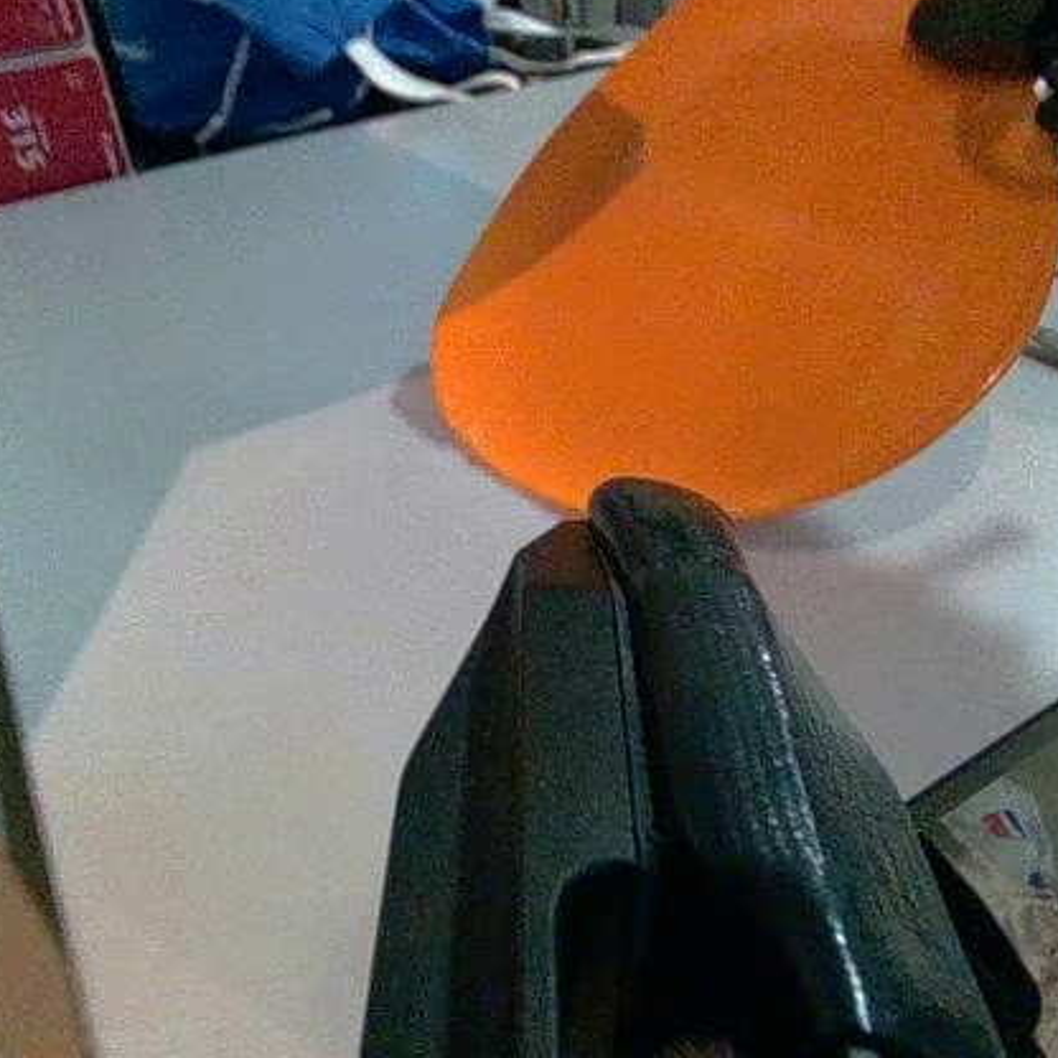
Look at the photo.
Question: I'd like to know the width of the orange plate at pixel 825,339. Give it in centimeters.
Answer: 18.7 cm

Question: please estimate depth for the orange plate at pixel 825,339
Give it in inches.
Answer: 13.2 in

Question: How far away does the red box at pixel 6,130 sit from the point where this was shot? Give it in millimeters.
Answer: 728 mm

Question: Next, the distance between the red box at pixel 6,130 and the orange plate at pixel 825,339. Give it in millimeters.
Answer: 634 mm

